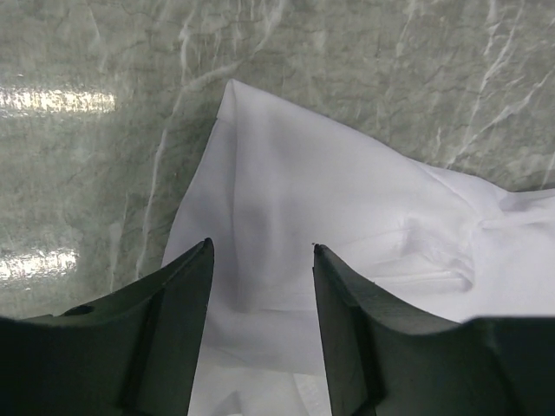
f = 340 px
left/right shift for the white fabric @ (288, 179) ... 0.012 m right
